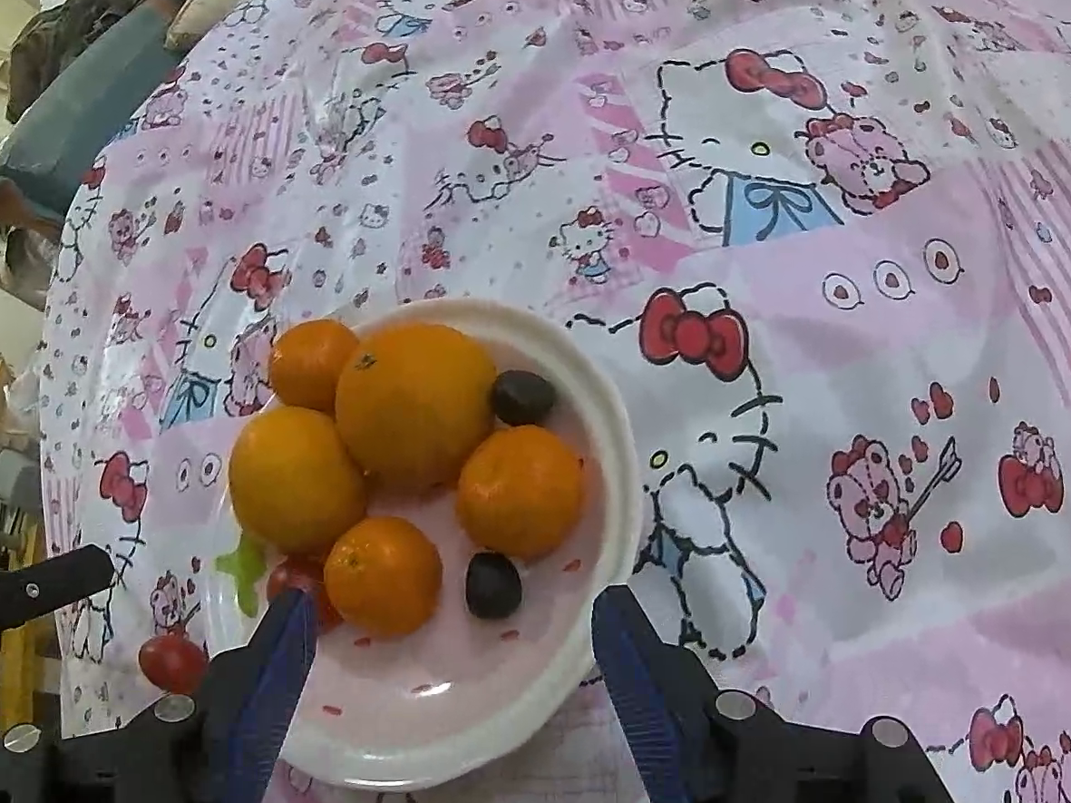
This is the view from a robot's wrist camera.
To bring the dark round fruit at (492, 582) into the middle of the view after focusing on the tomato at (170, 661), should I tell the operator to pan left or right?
right
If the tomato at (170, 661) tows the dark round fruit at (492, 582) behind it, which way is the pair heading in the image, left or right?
left
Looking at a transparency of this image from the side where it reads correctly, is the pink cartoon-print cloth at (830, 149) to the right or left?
right
